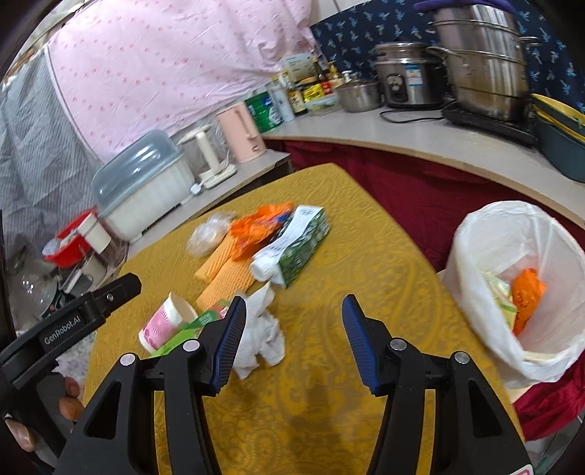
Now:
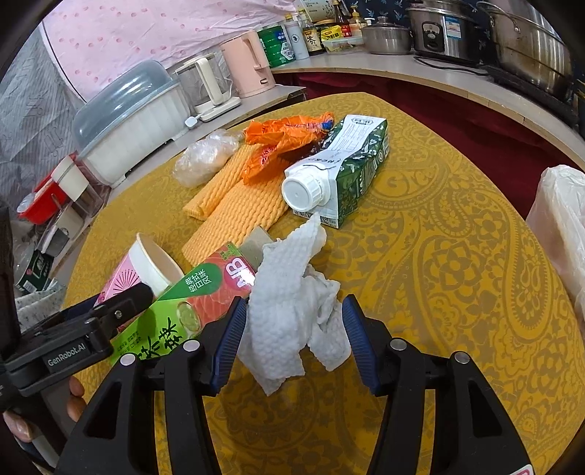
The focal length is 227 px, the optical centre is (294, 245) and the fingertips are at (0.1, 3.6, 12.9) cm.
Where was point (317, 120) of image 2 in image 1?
[279, 211]
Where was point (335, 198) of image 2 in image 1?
[279, 273]
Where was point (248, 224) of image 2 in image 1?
[235, 287]
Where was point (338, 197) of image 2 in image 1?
[282, 272]
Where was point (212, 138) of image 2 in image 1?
[212, 222]
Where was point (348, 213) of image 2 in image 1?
[291, 279]
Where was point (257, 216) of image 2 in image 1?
[240, 282]
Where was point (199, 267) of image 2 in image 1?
[206, 312]
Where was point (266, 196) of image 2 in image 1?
[245, 269]
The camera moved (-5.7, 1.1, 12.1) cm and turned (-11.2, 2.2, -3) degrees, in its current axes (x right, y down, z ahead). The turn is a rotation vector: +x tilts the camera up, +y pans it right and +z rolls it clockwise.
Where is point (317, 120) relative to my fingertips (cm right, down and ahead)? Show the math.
In image 1: (279, 211)
Lens distortion: large, but it mostly cancels out here
Without the rotation = (279, 211) rotated by (11.2, -2.2, 3) degrees = (272, 162)
Disparity in x = 272 − 317 = -45 px
Pixels from centre = 272 − 294 = -22 px
Depth = (focal length × move right − pixels from centre × move ahead) ÷ disparity = (227 × (-5.7) − (-22) × 12.1) ÷ (-45) = (-1293.9 − (-266.2)) ÷ (-45) = -1027.7 ÷ (-45) = 22.8 cm
Right of the camera ≈ 2.7 cm
Down from the camera ≈ -14.2 cm
Offset = (right, down, depth) − fingertips = (2.7, -14.2, 22.8) − (0.1, 3.6, 12.9) = (2.6, -17.8, 9.9) cm
Would closing now pinch that exact spot? no
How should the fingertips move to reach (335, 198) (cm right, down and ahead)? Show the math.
In image 1: (279, 273)
Lens distortion: small
Without the rotation = (279, 273) rotated by (11.2, -2.2, 3) degrees = (270, 227)
Disparity in x = 270 − 335 = -65 px
Pixels from centre = 270 − 294 = -24 px
Depth = (focal length × move right − pixels from centre × move ahead) ÷ disparity = (227 × (-5.7) − (-24) × 12.1) ÷ (-65) = (-1293.9 − (-290.4)) ÷ (-65) = -1003.5 ÷ (-65) = 15.4 cm
Right of the camera = (x − centre x) × depth ÷ focal length = (335 − 294) × 15.4 ÷ 227 = 2.8 cm
Down from the camera = (y − centre y) × depth ÷ focal length = (198 − 245) × 15.4 ÷ 227 = -3.2 cm
Offset = (right, down, depth) − fingertips = (2.8, -3.2, 15.4) − (0.1, 3.6, 12.9) = (2.7, -6.8, 2.5) cm
Would closing now pinch that exact spot? no
